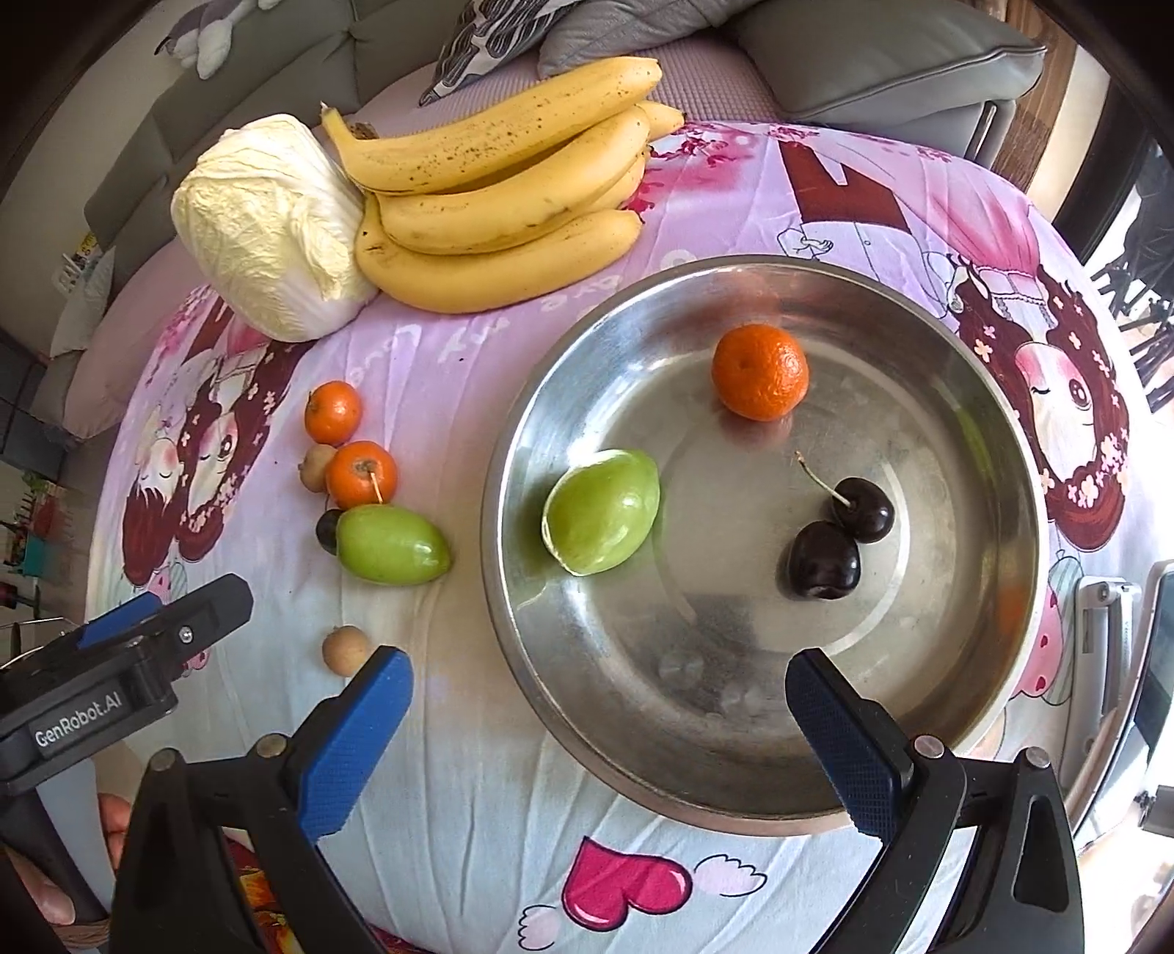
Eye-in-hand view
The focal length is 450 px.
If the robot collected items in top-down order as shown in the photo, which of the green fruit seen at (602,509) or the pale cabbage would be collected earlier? the pale cabbage
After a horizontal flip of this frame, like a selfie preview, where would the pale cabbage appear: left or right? right
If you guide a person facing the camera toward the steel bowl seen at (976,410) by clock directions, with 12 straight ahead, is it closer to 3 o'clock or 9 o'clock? 9 o'clock
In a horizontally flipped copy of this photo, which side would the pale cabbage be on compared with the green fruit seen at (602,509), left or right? right
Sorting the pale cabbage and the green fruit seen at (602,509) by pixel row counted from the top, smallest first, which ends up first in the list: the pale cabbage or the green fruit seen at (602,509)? the pale cabbage
